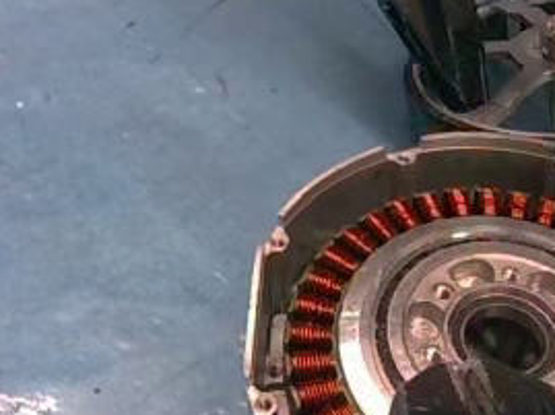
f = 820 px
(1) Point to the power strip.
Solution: not in frame
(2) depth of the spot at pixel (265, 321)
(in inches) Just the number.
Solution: 5.5
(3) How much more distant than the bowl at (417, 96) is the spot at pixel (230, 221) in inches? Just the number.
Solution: not visible
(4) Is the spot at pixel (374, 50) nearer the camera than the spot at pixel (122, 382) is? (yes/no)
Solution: no
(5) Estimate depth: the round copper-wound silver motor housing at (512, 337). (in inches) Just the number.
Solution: 5.7
